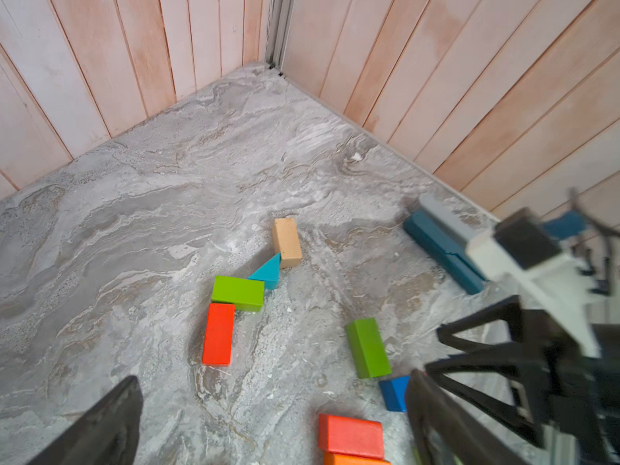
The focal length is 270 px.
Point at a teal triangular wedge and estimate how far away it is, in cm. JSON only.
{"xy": [268, 273], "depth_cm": 33.5}
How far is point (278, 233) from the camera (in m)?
0.36
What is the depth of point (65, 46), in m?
0.32
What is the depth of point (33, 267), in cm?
31.6
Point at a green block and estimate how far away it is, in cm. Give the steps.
Location: (371, 361)
Edges: (352, 353), (383, 344)
Apparent size = sqrt((383 - 352)**2 + (353 - 344)**2) = 32 px
Real size ~ 3.8 cm
Distance from the camera = focal length * real size / apparent size = 270 * 3.8 / 32 = 32.1 cm
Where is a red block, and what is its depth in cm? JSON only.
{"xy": [217, 344], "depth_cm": 28.6}
